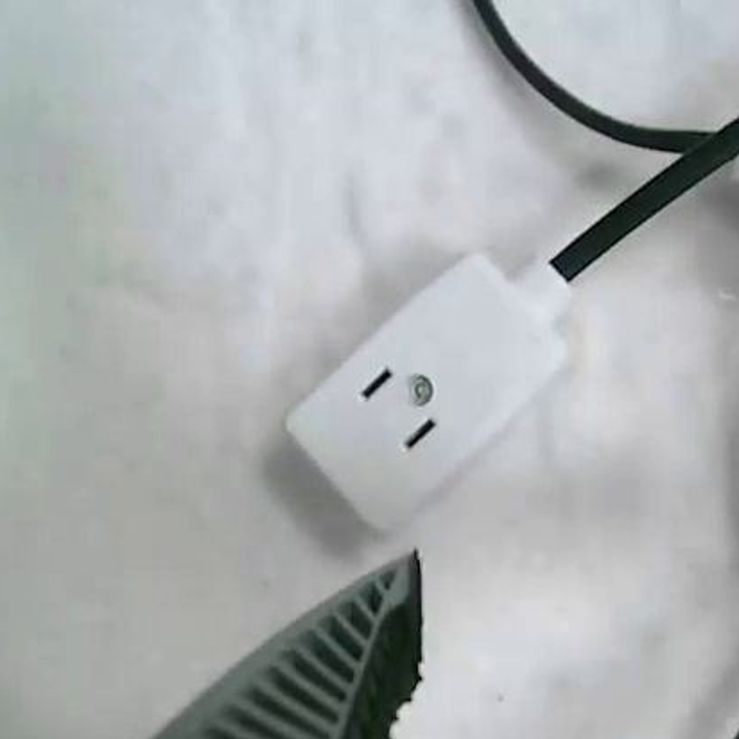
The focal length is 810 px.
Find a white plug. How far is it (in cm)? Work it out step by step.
Position in the image: (465, 354)
Edges: (332, 479), (555, 272)
Size in pixels = √((555 − 332)² + (479 − 272)²) = 304 px
Real size ≈ 4.8 cm
Depth = focal length × real size / size in pixels = 810 × 4.8 / 304 = 12.8 cm
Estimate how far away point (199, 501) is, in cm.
15.1
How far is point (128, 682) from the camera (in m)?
0.154
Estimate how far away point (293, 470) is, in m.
0.149
